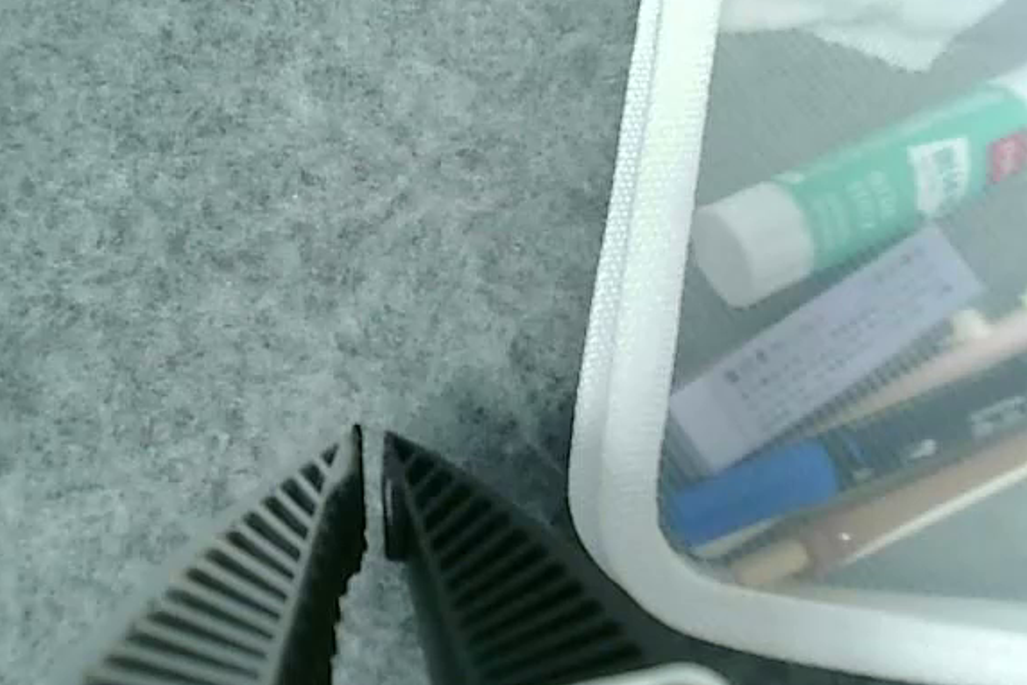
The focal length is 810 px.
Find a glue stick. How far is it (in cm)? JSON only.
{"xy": [859, 192], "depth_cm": 15.6}
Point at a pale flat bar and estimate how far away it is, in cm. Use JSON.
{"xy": [823, 363], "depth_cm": 15.3}
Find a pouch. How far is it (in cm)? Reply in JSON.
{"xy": [621, 320], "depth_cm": 14.7}
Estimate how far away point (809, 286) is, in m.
0.155
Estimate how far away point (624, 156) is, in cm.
17.0
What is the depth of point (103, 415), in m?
0.163
